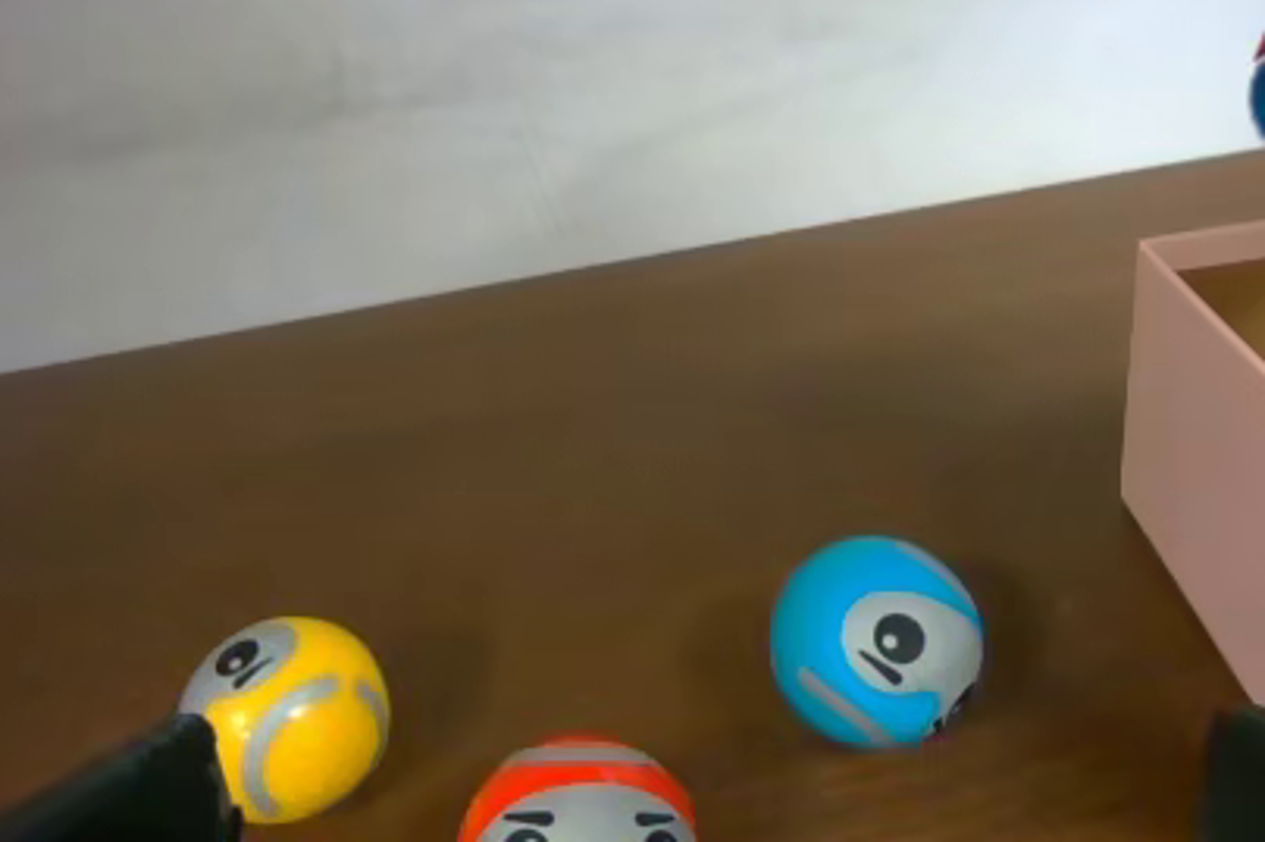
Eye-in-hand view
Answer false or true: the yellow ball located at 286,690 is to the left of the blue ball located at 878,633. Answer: true
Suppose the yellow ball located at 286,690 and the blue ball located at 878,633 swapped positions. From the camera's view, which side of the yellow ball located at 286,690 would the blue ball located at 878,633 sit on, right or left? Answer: left
